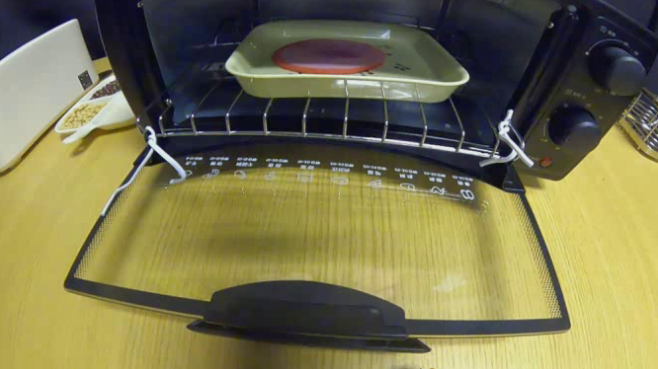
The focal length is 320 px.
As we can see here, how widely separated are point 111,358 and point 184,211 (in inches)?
4.89

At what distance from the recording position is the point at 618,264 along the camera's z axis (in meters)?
0.187

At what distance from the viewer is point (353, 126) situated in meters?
0.204

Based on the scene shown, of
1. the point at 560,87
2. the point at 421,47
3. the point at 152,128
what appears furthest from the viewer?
the point at 421,47

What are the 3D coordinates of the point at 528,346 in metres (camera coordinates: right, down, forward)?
(0.123, 0.106, 0.145)

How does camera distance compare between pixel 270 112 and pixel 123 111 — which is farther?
pixel 123 111

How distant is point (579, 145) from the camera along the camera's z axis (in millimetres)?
180

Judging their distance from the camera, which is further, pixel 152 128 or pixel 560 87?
pixel 152 128

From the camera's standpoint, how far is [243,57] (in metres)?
0.208

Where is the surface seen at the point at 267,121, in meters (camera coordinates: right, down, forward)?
(-0.039, -0.047, 0.202)

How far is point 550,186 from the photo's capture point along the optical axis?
0.814ft

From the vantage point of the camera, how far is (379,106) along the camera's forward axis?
212 mm

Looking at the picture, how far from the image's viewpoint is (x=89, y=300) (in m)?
0.161

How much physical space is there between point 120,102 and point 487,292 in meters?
0.419

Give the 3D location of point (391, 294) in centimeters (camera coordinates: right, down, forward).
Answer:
(3.6, 7.0, 17.0)

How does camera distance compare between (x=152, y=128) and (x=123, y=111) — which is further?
(x=123, y=111)

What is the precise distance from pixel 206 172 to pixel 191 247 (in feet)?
0.230

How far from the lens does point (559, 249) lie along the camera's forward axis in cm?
19.9

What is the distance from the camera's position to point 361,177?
0.237 m

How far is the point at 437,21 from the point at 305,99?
0.561 ft

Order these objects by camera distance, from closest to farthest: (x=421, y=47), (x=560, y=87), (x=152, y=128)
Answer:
1. (x=560, y=87)
2. (x=152, y=128)
3. (x=421, y=47)

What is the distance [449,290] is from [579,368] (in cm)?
11.7

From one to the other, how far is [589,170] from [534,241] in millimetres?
169
